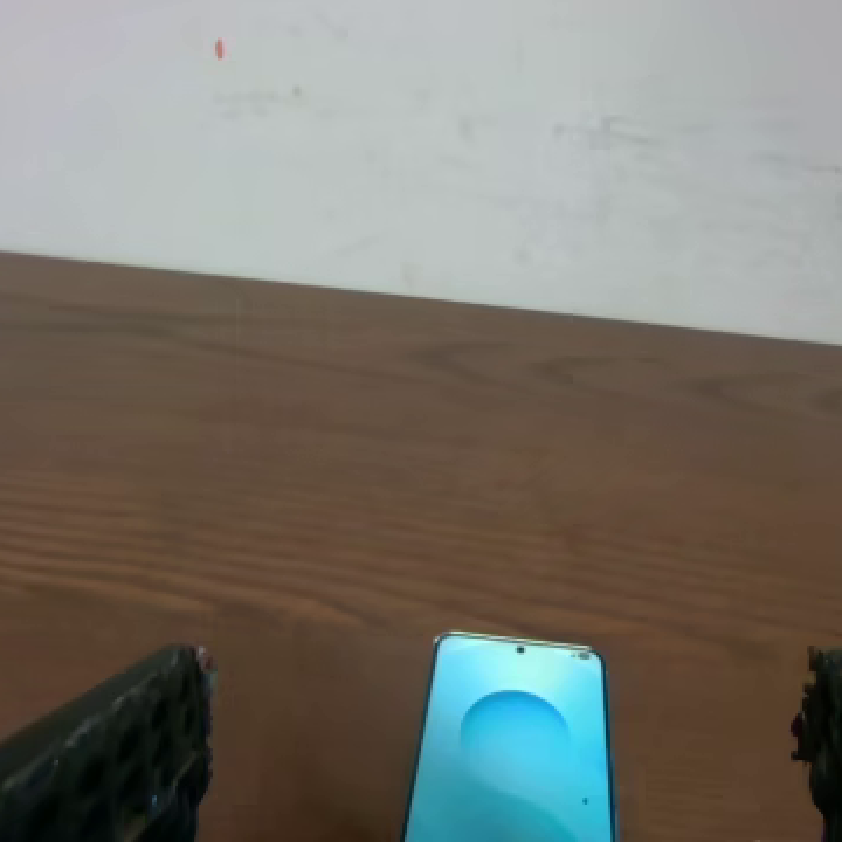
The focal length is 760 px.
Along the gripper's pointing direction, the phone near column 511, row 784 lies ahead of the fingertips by 0.11 m.
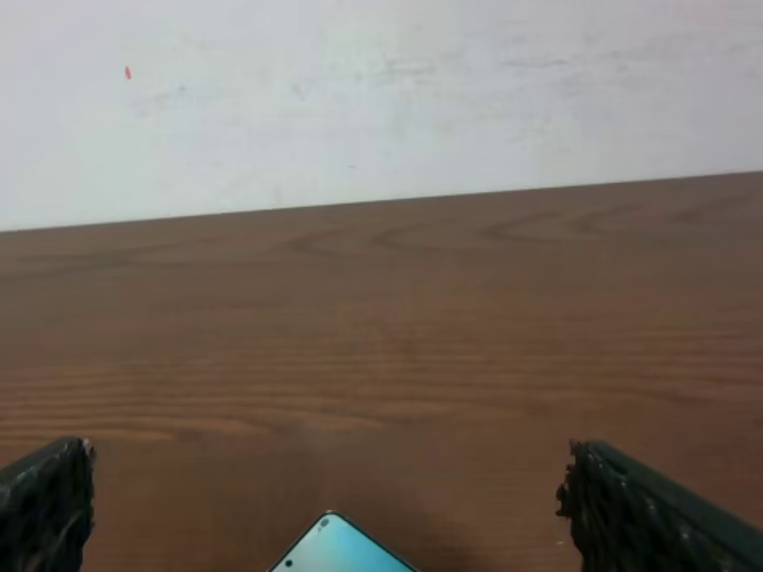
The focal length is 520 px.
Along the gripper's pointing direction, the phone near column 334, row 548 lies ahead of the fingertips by 0.10 m.
